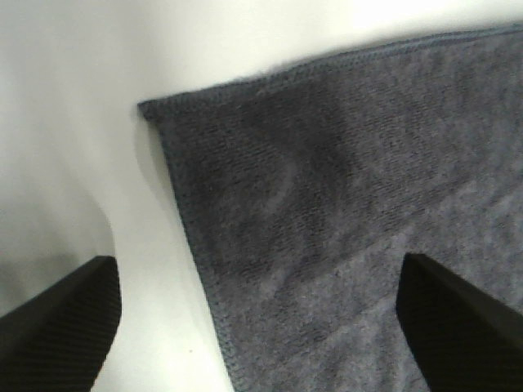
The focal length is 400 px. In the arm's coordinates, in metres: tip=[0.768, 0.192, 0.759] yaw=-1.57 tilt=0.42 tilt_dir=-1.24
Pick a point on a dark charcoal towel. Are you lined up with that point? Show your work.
Dark charcoal towel: pixel (325, 167)
Where the gripper would land: (225, 245)
Error right in the image ≈ 0.043 m
Error up in the image ≈ 0.026 m
Image right, in the arm's axes = (cos(yaw), sin(yaw)) = (cos(-1.57), sin(-1.57)) = (0.001, -1.000)
Image up, in the arm's axes = (-sin(yaw), cos(yaw)) = (1.000, 0.001)
Move = error right × image right + error up × image up = 0.043 × (0.001, -1.000) + 0.026 × (1.000, 0.001) = (0.026, -0.043) m
New position = tip + move = (0.768, 0.192) + (0.026, -0.043) = (0.794, 0.149) m
Distance to move = √(0.026² + (-0.043)²) = 0.050 m
Lined up (within 0.02 m)? 0.050 ≥ 0.02, so no
